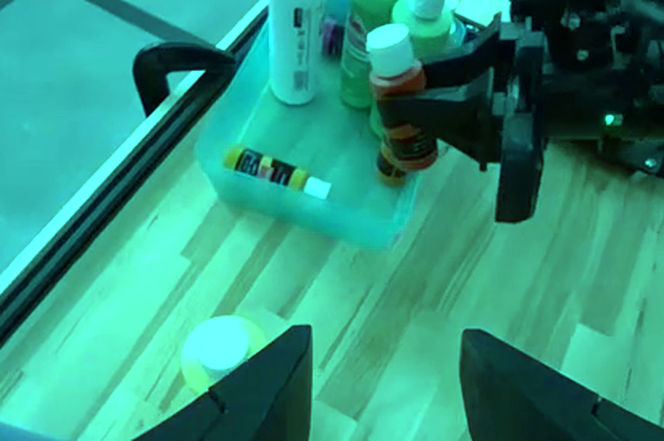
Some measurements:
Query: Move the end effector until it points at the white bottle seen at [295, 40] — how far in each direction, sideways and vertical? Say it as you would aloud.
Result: Left by two inches; up by four inches
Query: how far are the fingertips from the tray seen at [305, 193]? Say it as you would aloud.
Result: Thirteen inches
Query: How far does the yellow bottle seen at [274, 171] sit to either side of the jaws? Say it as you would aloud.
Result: Left by three inches
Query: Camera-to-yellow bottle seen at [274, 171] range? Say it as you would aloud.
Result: Seventeen inches
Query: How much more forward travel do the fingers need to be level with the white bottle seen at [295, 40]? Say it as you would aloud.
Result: Sixteen inches
